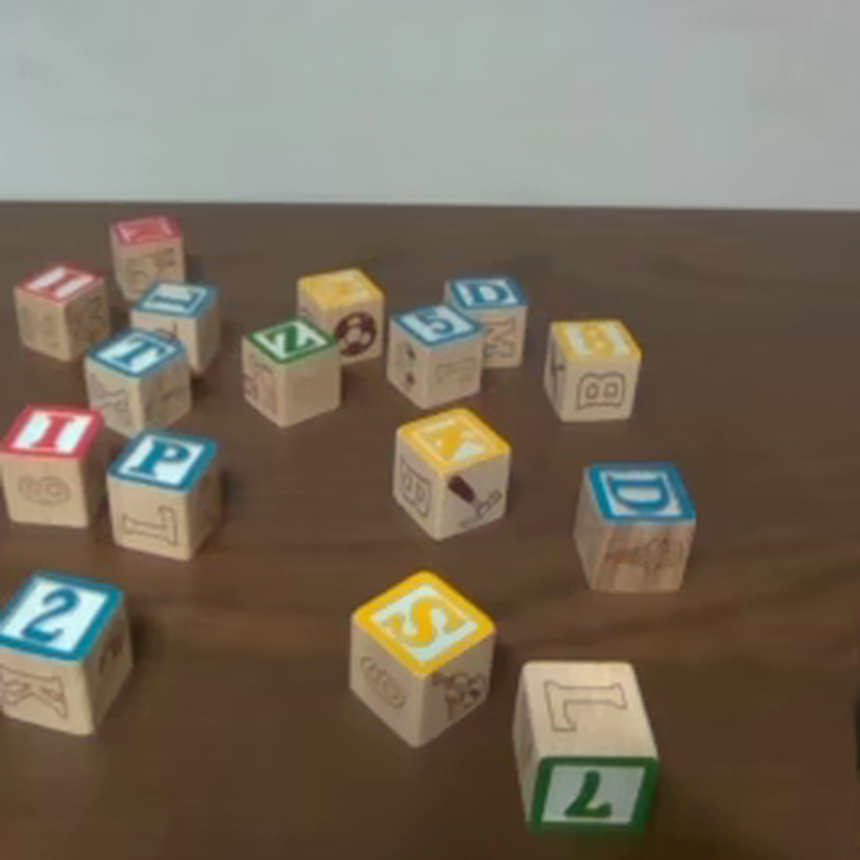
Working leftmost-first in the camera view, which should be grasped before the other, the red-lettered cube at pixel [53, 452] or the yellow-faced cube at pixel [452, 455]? the red-lettered cube
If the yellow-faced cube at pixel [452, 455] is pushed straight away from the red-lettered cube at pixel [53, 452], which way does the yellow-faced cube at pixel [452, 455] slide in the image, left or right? right
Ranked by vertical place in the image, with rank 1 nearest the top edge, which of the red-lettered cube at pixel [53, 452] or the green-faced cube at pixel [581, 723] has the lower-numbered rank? the red-lettered cube
